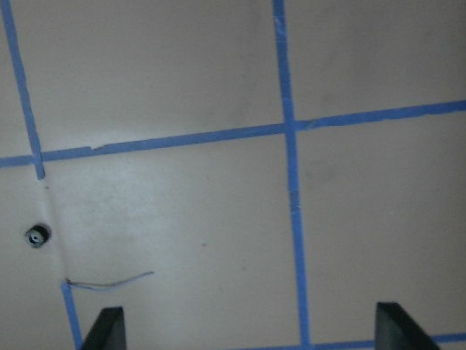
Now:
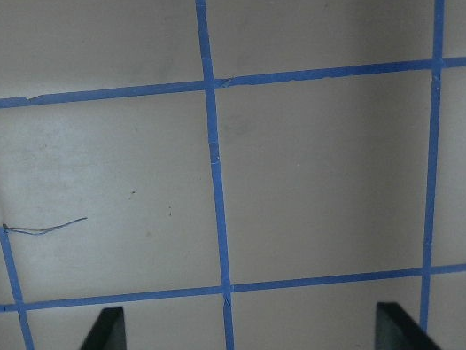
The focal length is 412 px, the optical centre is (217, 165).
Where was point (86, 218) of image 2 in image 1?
[153, 272]
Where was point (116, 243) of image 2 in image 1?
[186, 298]
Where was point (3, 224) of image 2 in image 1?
[65, 279]
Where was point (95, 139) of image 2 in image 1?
[163, 189]
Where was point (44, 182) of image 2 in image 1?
[110, 234]
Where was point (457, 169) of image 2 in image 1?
out of view
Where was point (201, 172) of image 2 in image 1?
[280, 223]
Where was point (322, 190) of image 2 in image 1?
[419, 241]
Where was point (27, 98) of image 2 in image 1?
[92, 148]
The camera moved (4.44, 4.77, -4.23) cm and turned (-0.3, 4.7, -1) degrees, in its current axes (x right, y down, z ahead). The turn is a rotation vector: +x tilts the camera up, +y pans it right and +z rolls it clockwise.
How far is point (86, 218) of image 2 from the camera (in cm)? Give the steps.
Match in image 1: (153, 272)
Lens distortion: small
Without the rotation = (153, 272) rotated by (0.3, -4.7, 1) degrees = (116, 270)
Disparity in y = 270 − 218 = 52 px
Pixels from centre = 270 − 165 = 105 px
Depth = (focal length × move down − pixels from centre × move ahead) / disparity = (412 × 4.77 − 105 × (-4.23)) / 52 = (1965.24 − (-444.15)) / 52 = 2409.39 / 52 = 46.3 cm
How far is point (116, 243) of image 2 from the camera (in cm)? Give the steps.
Match in image 1: (186, 298)
Lens distortion: small
Without the rotation = (186, 298) rotated by (0.3, -4.7, 1) degrees = (149, 296)
Disparity in y = 296 − 243 = 53 px
Pixels from centre = 296 − 165 = 131 px
Depth = (focal length × move down − pixels from centre × move ahead) / disparity = (412 × 4.77 − 131 × (-4.23)) / 53 = (1965.24 − (-554.13)) / 53 = 2519.37 / 53 = 47.5 cm
